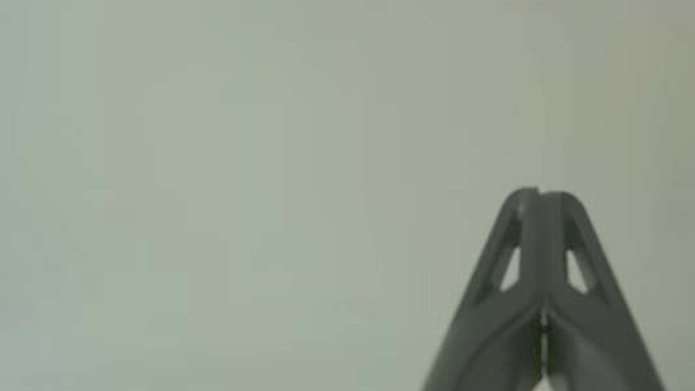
- If I'm looking through this camera, how far away is the spot at pixel (x=348, y=132)? Roughly is fine. Reply in plain English.
- It's about 70 centimeters away.
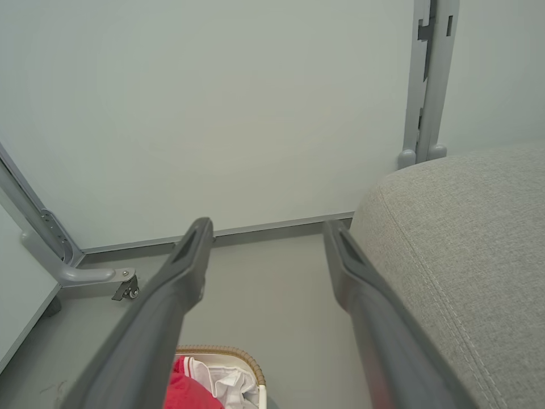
- If I'm looking through this camera, how far away is the spot at pixel (x=308, y=237)? Roughly is fine. Reply in plain English.
- It's about 83 centimeters away.
